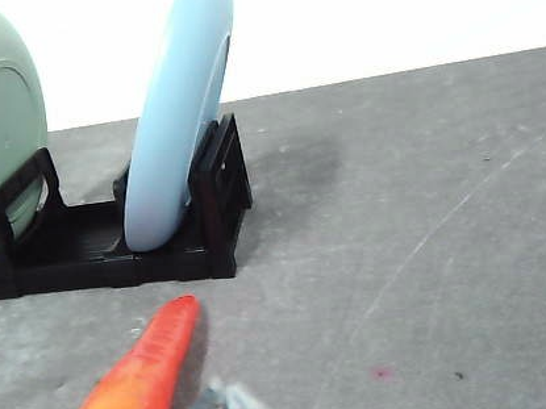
From the viewpoint of someone looking out from the camera, is the carrot at (140, 380) on their right or left?
left
If the image is split into two equal columns numbered 0 and 1 from the left, which holds the carrot at (140, 380), column 0 or column 1?
column 0
